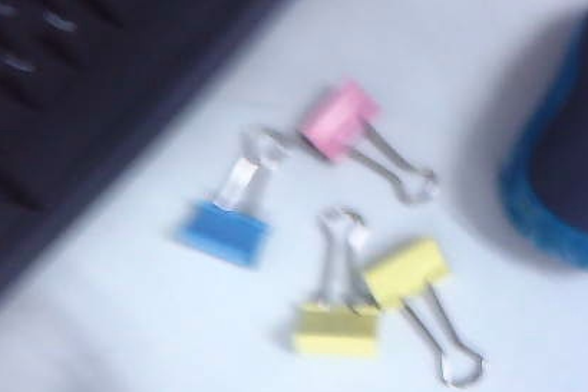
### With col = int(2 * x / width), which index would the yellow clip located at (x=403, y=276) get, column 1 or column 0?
column 1

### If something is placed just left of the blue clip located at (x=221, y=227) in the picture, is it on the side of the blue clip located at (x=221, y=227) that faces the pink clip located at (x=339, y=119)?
no

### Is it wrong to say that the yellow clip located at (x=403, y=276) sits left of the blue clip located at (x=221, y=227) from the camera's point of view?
yes

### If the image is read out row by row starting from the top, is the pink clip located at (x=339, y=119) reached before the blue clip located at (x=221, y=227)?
yes

